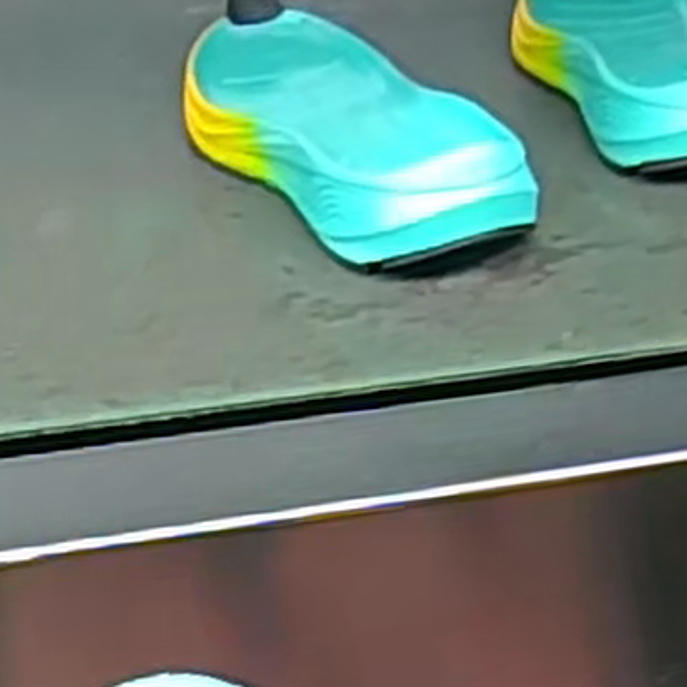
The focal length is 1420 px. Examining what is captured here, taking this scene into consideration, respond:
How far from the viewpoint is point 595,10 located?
625mm

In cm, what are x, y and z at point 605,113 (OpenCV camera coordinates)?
(10.1, -8.9, 53.8)

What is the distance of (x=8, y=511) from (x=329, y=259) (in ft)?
0.508

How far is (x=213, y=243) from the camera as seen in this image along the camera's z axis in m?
0.491

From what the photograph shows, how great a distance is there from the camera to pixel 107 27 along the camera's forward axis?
2.279 ft

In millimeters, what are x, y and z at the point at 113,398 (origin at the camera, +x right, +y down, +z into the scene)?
(-66, 16, 414)

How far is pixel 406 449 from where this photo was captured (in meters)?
0.382

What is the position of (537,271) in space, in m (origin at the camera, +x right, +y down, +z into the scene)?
(0.065, -0.024, 0.466)

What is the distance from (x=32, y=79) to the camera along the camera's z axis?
0.634 metres

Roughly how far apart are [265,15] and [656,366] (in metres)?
0.282

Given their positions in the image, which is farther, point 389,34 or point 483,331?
point 389,34

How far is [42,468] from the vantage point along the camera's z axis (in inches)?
15.08

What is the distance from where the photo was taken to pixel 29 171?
54.4 cm

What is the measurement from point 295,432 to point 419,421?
35mm

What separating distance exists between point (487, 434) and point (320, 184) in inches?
5.16

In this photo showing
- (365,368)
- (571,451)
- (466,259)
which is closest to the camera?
(571,451)

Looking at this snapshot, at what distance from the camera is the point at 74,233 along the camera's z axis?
0.499m

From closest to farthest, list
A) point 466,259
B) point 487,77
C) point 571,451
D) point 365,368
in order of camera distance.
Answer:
point 571,451, point 365,368, point 466,259, point 487,77

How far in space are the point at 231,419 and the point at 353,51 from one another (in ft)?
0.785

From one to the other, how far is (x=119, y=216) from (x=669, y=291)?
0.195 metres

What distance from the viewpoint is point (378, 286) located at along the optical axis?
465 mm

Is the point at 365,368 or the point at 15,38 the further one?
the point at 15,38

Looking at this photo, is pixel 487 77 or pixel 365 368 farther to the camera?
pixel 487 77
